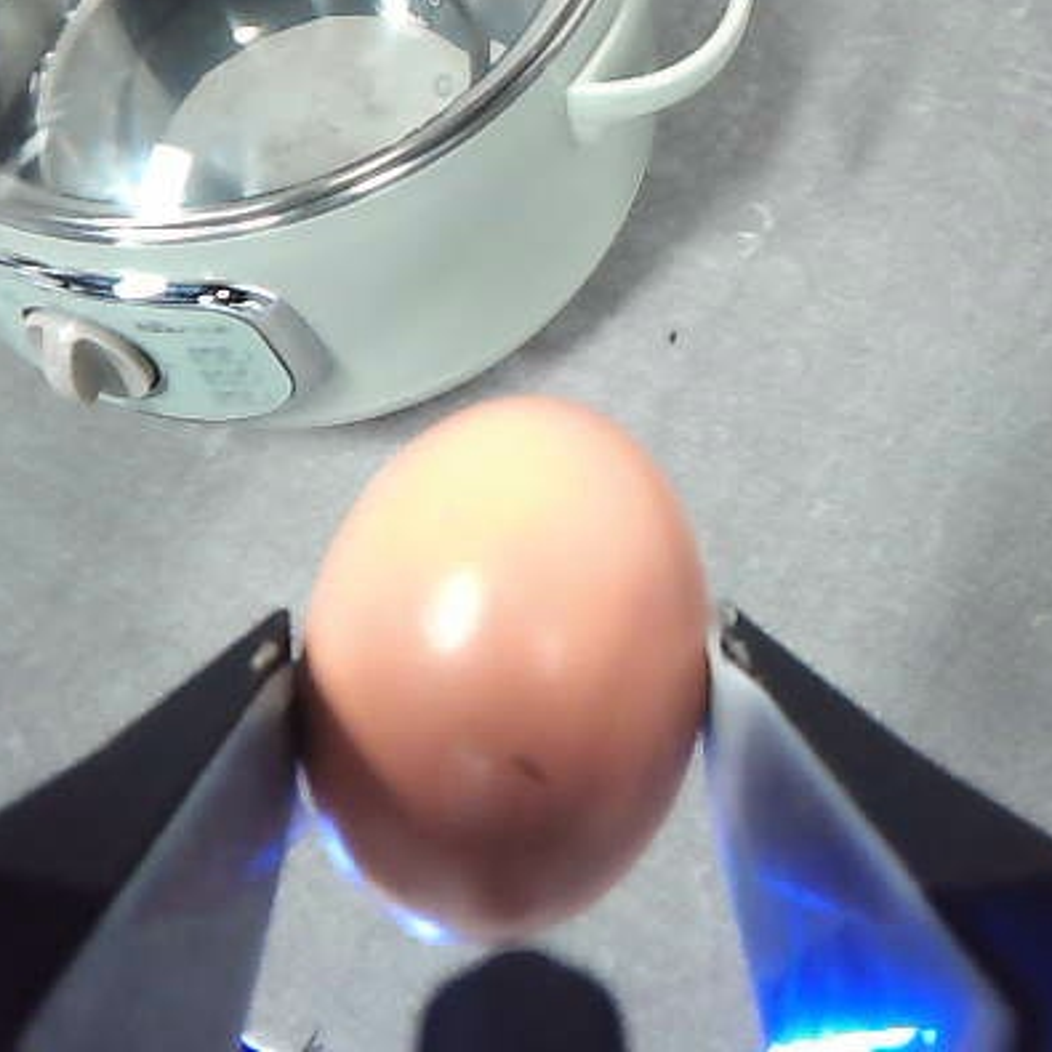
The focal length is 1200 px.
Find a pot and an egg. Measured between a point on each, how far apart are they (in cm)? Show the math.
Pot: pixel (264, 139), depth ~ 44.3 cm
Egg: pixel (502, 677), depth ~ 10.6 cm
Gap in the image plane ~ 15.1 cm
Depth gap = 44.3 - 10.6 = 33.7 cm
Straight-line distance = sqrt(gap in the image plane**2 + depth gap**2) = sqrt(15.1**2 + 33.7**2) = 36.9 cm
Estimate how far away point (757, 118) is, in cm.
45.6
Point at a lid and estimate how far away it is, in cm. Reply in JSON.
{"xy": [211, 54], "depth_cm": 47.2}
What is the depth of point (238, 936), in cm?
10.6
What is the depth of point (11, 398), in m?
0.442
